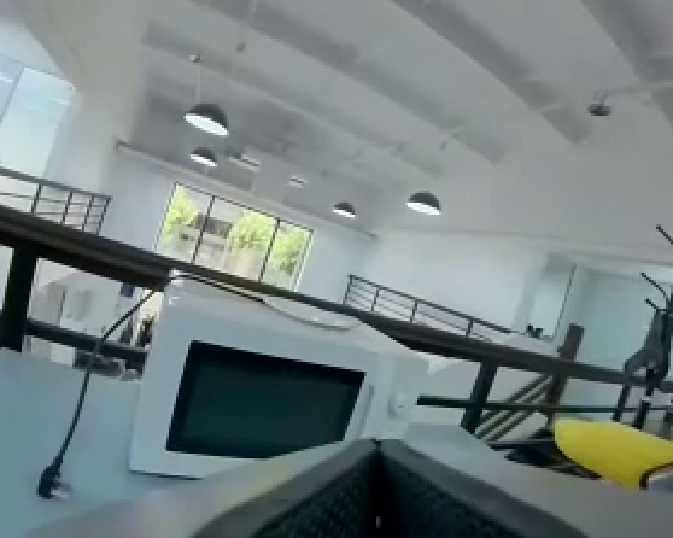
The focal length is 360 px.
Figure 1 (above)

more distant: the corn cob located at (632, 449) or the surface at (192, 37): surface at (192, 37)
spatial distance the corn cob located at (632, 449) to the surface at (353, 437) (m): 0.4
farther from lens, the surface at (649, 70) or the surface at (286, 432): surface at (649, 70)
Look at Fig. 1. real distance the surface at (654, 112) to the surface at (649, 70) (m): 0.8
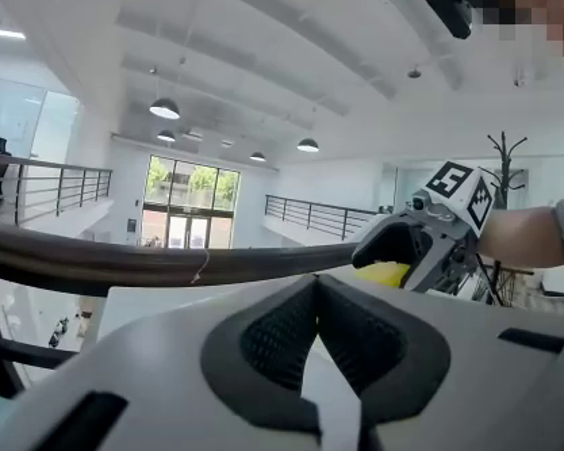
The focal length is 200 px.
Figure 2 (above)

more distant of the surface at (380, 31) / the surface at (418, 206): surface at (380, 31)
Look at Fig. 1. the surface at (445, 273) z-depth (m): 5.8
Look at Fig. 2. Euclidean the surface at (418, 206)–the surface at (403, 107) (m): 4.9
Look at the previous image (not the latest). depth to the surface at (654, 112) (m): 2.8
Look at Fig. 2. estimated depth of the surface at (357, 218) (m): 4.8
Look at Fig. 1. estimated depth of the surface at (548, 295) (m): 5.0
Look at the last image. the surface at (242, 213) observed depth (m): 7.1
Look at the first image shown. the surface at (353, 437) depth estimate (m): 0.6
